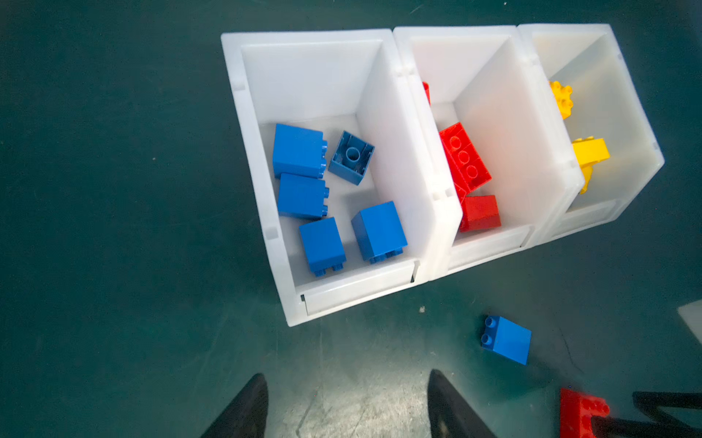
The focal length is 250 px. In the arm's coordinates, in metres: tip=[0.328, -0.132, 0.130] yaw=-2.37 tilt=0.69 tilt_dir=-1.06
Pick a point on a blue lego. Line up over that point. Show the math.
Blue lego: at (505, 338)
Spot straight below the gripper: (314, 324)
Offset right in the picture ~ 0.181 m
Offset up in the picture ~ -0.016 m
Picture right, in the arm's axes = (cos(yaw), sin(yaw)) = (cos(-2.37), sin(-2.37)) = (-0.717, -0.697)
Picture up, in the arm's axes = (-sin(yaw), cos(yaw)) = (0.697, -0.717)
Move = offset right * picture right + offset up * picture up = 0.181 * (-0.717, -0.697) + (-0.016) * (0.697, -0.717) = (-0.141, -0.115) m
Target = tip + move = (0.328, -0.132) + (-0.141, -0.115) = (0.187, -0.247) m
Distance to move = sqrt((-0.141)**2 + (-0.115)**2) = 0.182 m
Lined up before moving (within 0.02 m)? 0.182 >= 0.02, so no
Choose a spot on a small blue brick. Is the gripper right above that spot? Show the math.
Small blue brick: at (349, 163)
Spot straight below the gripper: (314, 324)
Offset right in the picture ~ 0.027 m
Offset up in the picture ~ 0.133 m
Picture right, in the arm's axes = (cos(yaw), sin(yaw)) = (cos(-2.37), sin(-2.37)) = (-0.717, -0.697)
Picture up, in the arm's axes = (-sin(yaw), cos(yaw)) = (0.697, -0.717)
Move = offset right * picture right + offset up * picture up = 0.027 * (-0.717, -0.697) + 0.133 * (0.697, -0.717) = (0.073, -0.114) m
Target = tip + move = (0.328, -0.132) + (0.073, -0.114) = (0.401, -0.246) m
Distance to move = sqrt(0.073**2 + (-0.114)**2) = 0.135 m
Lined up (within 0.02 m)? 0.135 >= 0.02, so no
